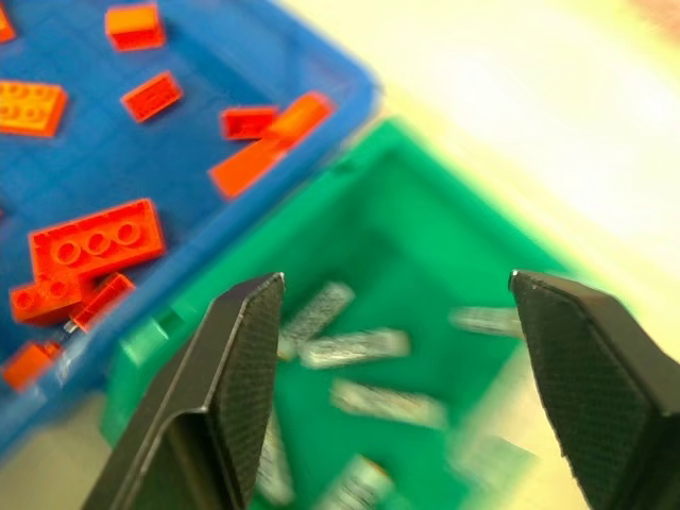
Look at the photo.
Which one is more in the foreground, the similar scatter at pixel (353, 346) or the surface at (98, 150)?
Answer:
Looks like the similar scatter at pixel (353, 346).
